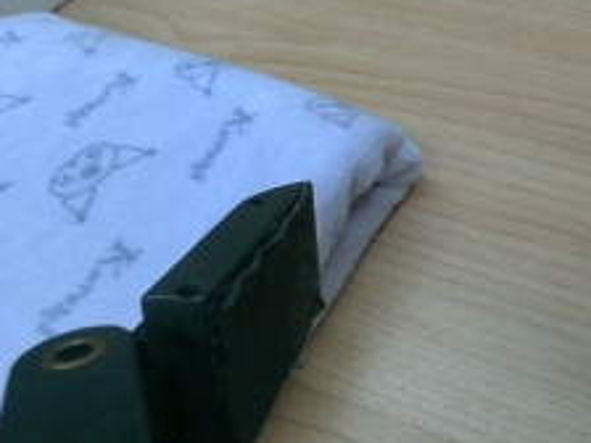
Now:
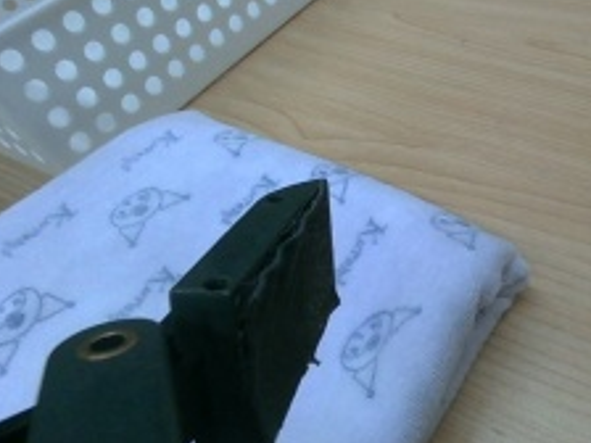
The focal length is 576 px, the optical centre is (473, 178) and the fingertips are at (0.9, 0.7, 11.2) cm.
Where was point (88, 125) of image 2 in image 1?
out of view
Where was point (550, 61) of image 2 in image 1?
out of view
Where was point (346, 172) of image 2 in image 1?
[217, 64]
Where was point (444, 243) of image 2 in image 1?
[316, 124]
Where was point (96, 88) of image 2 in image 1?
out of view
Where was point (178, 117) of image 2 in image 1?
[23, 18]
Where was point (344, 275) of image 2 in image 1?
[205, 170]
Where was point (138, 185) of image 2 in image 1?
out of view
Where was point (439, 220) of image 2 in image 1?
[315, 103]
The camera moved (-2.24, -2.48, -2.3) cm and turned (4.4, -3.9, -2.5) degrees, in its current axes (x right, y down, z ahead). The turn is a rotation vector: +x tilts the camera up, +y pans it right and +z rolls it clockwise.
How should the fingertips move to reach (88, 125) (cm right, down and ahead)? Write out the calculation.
In image 1: out of view, so can't triangulate
Depth by eye ≈ 26.7 cm
Right of the camera ≈ -18.1 cm
Down from the camera ≈ -2.5 cm
From the fingertips = (right, down, depth) − fingertips = (-18.1, -2.5, 26.7) − (0.9, 0.7, 11.2) = (-19.0, -3.2, 15.5) cm
Between the fingers? no
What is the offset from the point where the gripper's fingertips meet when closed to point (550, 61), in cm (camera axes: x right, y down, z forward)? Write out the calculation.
In image 1: out of view, so can't triangulate
Depth by eye ≈ 29.4 cm
Right of the camera = (x − centre x) × depth ÷ focal length = (550 − 473) × 29.4 ÷ 576 = 3.9 cm
Down from the camera = (y − centre y) × depth ÷ focal length = (61 − 178) × 29.4 ÷ 576 = -6.0 cm
From the fingertips = (right, down, depth) − fingertips = (3.9, -6.0, 29.4) − (0.9, 0.7, 11.2) = (3.0, -6.7, 18.2) cm
Between the fingers? no
